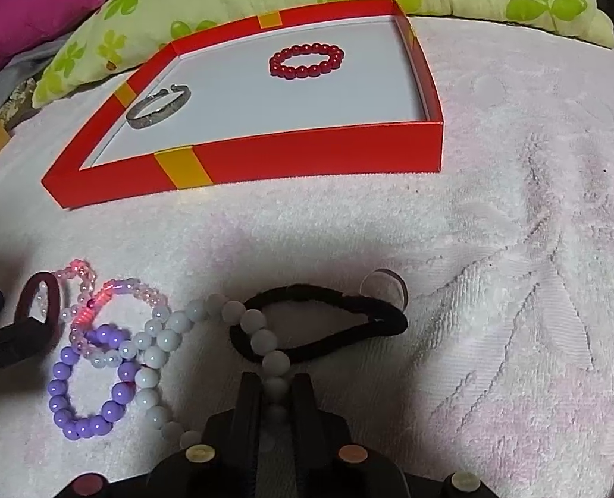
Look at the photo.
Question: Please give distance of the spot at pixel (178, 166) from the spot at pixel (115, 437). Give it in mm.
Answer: About 143 millimetres.

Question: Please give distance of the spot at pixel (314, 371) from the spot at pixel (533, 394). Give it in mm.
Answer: About 81 millimetres.

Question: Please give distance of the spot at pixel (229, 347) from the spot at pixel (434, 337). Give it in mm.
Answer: About 78 millimetres.

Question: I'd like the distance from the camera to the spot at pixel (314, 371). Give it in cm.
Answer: About 12.5 centimetres.

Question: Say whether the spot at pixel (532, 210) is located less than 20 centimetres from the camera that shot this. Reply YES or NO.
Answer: YES.

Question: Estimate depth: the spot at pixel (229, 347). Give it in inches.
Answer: About 5.4 inches.

